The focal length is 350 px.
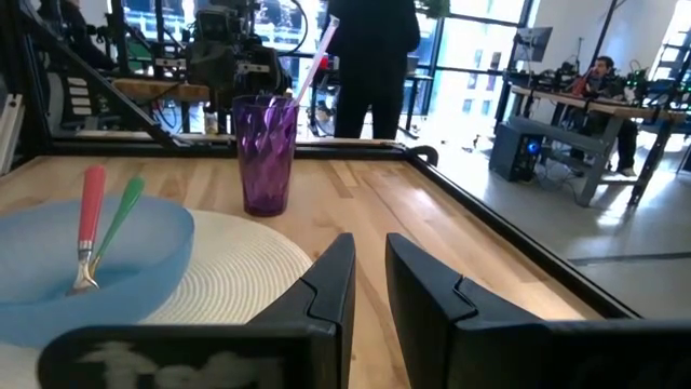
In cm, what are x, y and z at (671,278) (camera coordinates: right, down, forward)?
(196.9, 51.3, 209.5)

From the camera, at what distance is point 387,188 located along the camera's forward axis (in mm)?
647

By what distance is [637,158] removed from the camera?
3166mm

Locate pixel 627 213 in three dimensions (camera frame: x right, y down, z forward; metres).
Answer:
(2.444, 0.176, 2.992)

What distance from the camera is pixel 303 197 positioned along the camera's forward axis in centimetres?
57.5

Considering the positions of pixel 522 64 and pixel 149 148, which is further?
pixel 522 64

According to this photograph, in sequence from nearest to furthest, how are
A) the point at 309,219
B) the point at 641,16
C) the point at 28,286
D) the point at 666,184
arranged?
the point at 28,286
the point at 309,219
the point at 641,16
the point at 666,184

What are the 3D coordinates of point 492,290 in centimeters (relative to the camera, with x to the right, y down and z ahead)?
(16.7, 10.9, 39.2)

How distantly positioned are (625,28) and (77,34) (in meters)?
4.77

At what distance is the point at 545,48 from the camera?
3.95 metres

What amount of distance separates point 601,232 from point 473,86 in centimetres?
298.3

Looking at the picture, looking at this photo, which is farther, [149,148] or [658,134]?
[658,134]

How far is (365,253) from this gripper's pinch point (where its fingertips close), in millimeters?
333

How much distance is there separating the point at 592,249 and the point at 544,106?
2.03 meters

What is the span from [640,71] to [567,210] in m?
1.46

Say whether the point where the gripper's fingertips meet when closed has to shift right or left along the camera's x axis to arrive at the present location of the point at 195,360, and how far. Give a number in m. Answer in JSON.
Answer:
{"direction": "left", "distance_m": 0.025}

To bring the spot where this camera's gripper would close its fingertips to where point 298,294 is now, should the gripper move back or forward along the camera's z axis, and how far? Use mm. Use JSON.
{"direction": "back", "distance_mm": 40}

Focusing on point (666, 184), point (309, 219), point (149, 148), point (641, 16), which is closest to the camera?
point (309, 219)

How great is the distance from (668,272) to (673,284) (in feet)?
0.53

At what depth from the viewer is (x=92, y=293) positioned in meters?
0.23

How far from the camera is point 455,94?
16.440 ft

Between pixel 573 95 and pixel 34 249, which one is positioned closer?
pixel 34 249

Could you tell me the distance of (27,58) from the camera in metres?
0.57

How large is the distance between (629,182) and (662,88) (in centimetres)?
81.8

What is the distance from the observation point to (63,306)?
0.22m

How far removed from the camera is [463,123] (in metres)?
5.07

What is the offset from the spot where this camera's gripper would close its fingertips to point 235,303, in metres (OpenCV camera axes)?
(-0.112, 0.085, 0.222)
